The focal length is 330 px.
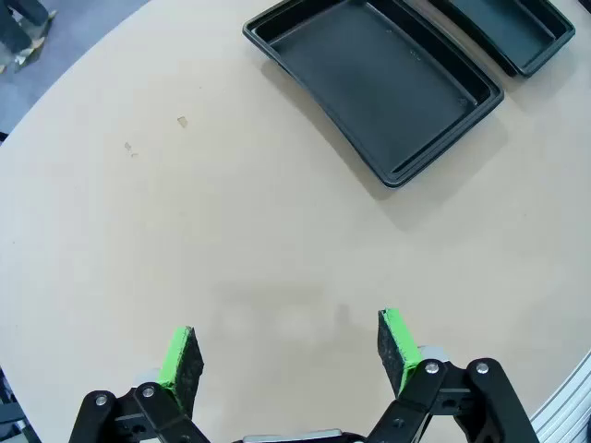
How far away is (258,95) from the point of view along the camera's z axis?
0.274m

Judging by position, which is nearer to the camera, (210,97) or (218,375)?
(218,375)

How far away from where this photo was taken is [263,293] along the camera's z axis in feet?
0.816

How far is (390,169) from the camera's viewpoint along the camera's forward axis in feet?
0.821

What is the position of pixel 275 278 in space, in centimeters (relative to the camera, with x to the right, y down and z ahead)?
(-1.4, 4.0, 25.0)

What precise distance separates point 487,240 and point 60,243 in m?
0.387

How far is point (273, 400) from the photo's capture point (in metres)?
0.235

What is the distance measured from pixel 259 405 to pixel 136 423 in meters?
0.173

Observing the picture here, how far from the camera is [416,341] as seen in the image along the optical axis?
0.234m

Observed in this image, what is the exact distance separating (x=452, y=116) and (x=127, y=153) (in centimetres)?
29.1

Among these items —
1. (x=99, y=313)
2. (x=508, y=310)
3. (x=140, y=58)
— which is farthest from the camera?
(x=140, y=58)

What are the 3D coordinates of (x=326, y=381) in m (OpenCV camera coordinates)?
(0.025, 0.119, 0.234)

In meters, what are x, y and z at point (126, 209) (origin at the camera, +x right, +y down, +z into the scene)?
(-0.147, -0.015, 0.269)

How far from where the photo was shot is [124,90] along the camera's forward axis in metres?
0.290

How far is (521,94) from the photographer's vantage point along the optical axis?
255 millimetres

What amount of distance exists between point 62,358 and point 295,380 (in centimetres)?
22.9

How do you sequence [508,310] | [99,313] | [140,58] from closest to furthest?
[508,310]
[99,313]
[140,58]

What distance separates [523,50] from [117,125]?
424 millimetres

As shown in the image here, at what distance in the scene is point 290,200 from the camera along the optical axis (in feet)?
0.845

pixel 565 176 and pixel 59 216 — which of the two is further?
pixel 59 216

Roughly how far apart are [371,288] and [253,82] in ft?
0.659

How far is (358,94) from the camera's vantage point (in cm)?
26.3

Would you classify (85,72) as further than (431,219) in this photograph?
Yes
